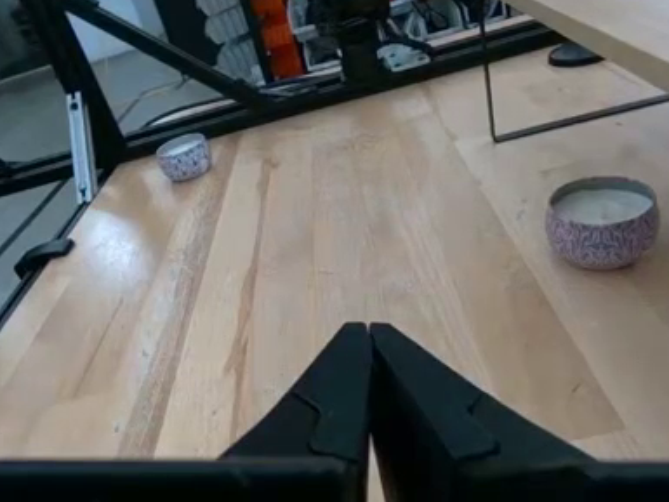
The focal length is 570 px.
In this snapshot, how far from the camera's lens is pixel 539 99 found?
679 millimetres

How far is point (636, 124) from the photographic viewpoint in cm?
57.0

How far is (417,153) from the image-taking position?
63.0 centimetres

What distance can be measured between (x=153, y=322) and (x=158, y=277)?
7.3 cm

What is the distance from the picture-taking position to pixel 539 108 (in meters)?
0.66

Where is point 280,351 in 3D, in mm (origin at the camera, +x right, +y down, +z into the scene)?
(-40, 75, 415)

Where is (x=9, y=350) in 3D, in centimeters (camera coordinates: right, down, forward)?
(-30.0, 9.1, 50.2)

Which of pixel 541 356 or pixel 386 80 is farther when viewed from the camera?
pixel 386 80

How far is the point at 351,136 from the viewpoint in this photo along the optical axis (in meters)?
0.72

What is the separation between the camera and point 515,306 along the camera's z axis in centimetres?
39.4

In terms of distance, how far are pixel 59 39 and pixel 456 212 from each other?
550 mm

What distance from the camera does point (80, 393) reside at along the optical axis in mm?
429

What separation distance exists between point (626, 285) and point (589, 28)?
0.17 meters

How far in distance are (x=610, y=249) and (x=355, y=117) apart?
448 mm

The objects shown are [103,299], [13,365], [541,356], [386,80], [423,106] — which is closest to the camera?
[541,356]

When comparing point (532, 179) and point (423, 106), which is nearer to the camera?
point (532, 179)

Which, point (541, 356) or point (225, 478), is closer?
point (225, 478)

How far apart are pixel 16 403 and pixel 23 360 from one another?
56 millimetres

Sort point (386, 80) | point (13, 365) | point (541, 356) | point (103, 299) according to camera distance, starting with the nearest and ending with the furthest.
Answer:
point (541, 356) → point (13, 365) → point (103, 299) → point (386, 80)

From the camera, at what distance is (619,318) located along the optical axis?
36.4 centimetres

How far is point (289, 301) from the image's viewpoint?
46.3 cm

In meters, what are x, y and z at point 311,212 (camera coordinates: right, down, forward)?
(-0.024, -0.039, 0.577)

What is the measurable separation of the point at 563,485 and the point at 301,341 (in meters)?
0.39
